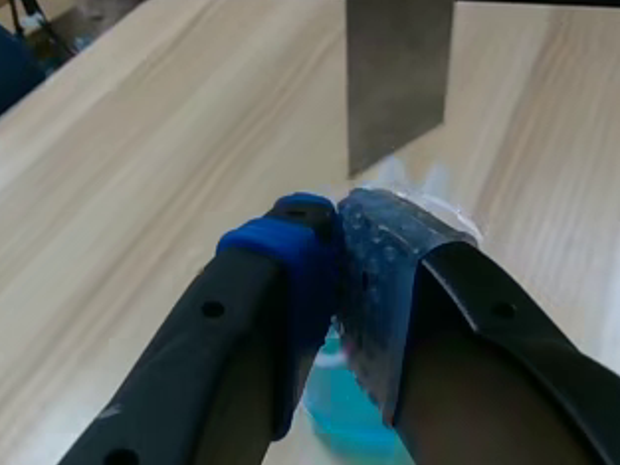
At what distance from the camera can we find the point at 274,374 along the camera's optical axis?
10.6 centimetres

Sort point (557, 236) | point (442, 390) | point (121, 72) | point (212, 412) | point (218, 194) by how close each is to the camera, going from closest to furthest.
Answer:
point (212, 412) → point (442, 390) → point (557, 236) → point (218, 194) → point (121, 72)

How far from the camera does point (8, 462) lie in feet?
1.205

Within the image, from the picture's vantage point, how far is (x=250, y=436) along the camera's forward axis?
0.097m

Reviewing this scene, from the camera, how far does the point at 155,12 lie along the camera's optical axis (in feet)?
2.477

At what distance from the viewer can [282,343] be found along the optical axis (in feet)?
0.351

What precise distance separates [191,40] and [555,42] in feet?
1.023

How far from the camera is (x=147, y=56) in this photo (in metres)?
0.681

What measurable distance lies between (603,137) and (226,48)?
32.8 centimetres

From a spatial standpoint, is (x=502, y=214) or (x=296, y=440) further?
(x=502, y=214)

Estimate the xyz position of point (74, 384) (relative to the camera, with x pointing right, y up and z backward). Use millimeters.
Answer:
(-122, -78, -399)

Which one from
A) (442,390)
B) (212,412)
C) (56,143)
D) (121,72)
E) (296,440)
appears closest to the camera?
(212,412)

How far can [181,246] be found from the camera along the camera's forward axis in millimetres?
472

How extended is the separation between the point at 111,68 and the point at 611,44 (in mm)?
409

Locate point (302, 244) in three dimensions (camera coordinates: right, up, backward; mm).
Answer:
(-1, -2, -110)

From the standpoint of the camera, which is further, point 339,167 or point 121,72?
point 121,72

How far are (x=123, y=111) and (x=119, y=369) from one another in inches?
10.63

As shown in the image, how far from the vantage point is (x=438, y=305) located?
9.9 centimetres

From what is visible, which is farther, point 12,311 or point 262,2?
point 262,2

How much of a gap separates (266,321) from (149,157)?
1.547 feet

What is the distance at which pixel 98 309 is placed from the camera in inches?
17.26

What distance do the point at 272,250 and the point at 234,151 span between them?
0.444 metres

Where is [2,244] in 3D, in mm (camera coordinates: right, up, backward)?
(-200, -8, -499)
